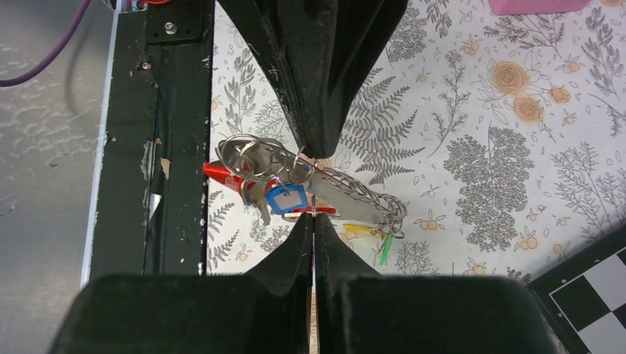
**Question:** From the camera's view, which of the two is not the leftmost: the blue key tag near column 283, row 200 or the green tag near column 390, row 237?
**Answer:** The green tag

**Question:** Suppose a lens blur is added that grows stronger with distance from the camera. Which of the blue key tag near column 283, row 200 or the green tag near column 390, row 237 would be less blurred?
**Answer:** The blue key tag

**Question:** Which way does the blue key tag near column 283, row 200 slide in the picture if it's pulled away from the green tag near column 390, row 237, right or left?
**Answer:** Left

